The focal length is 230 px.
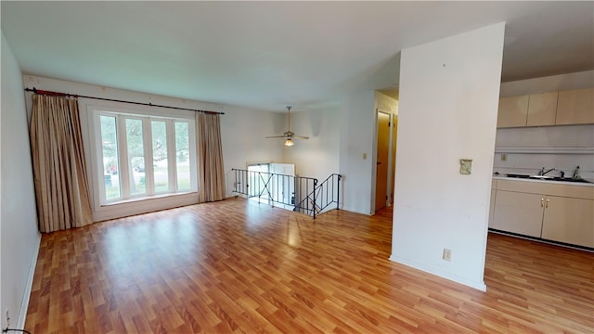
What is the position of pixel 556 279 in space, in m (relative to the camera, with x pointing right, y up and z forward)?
(2.74, -1.19, 2.38)

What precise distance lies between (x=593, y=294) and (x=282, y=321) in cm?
297

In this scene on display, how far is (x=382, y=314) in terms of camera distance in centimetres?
188

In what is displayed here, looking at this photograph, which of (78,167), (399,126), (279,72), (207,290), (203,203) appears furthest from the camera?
(203,203)

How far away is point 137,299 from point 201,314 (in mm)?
693

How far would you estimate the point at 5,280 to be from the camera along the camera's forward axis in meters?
1.53

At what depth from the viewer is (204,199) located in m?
5.59

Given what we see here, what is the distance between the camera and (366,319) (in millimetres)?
1829

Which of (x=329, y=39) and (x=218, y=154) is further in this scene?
(x=218, y=154)

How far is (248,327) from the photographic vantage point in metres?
1.76

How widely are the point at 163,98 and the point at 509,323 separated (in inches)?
241

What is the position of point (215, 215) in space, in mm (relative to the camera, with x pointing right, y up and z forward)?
(-1641, -985, 4562)

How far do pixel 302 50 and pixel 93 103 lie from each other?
157 inches

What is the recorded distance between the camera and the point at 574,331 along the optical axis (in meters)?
1.72

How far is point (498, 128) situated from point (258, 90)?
4.23 m

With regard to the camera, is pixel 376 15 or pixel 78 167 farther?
pixel 78 167

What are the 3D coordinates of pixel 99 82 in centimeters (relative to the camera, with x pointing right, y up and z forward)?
(-331, 143, 379)

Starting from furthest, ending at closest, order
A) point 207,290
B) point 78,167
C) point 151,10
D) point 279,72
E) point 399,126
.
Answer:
point 78,167 > point 279,72 > point 399,126 > point 207,290 > point 151,10

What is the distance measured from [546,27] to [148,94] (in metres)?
5.89

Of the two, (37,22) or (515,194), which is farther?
(515,194)

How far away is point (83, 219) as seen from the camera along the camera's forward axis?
155 inches

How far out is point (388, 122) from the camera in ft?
16.6

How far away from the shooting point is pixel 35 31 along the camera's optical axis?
83.3 inches
